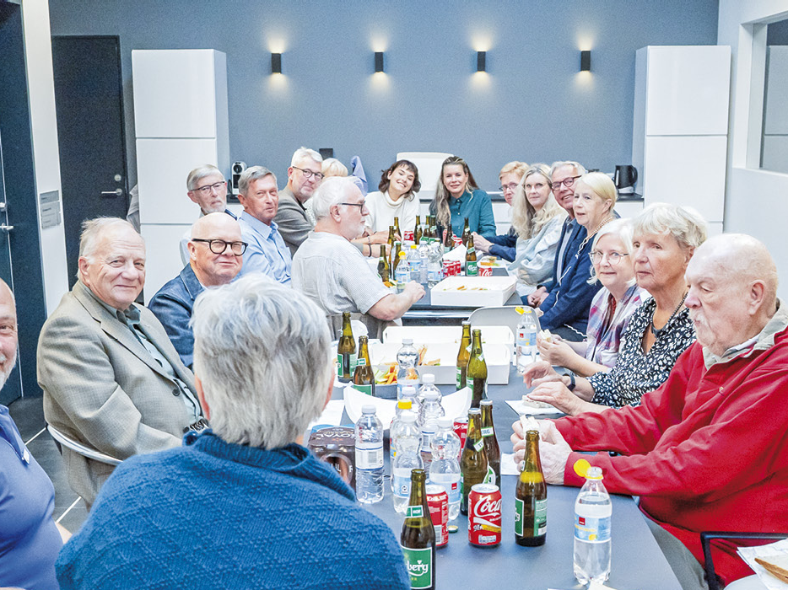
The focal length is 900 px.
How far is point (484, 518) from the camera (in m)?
1.91
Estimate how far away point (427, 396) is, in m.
2.52
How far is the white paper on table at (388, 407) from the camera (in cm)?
265.0
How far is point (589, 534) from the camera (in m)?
1.79
